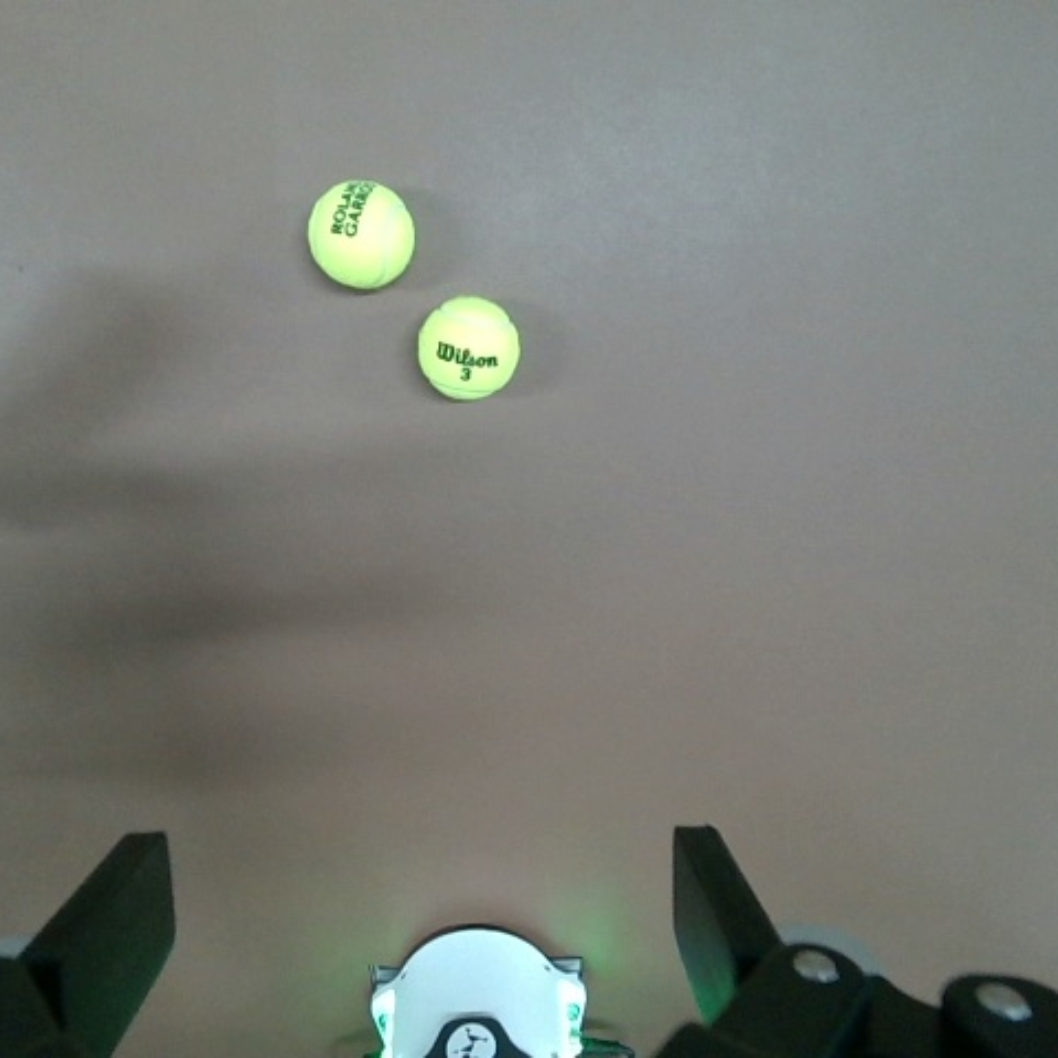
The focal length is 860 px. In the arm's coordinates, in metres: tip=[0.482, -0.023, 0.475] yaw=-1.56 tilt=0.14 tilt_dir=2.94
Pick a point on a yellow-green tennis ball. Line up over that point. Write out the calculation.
Yellow-green tennis ball: at (358, 225)
Where the gripper would land: (476, 450)
Gap right in the picture ≈ -0.069 m
Gap up in the picture ≈ 0.152 m
Picture right, in the arm's axes = (cos(yaw), sin(yaw)) = (cos(-1.56), sin(-1.56)) = (0.011, -1.000)
Picture up, in the arm's axes = (-sin(yaw), cos(yaw)) = (1.000, 0.011)
Move = gap right · picture right + gap up · picture up = -0.069 · (0.011, -1.000) + 0.152 · (1.000, 0.011) = (0.151, 0.071) m
New position = tip + move = (0.482, -0.023) + (0.151, 0.071) = (0.633, 0.048) m
Distance to move = √(0.151² + 0.071²) = 0.167 m
Lined up before moving (within 0.02 m)? 0.167 ≥ 0.02, so no
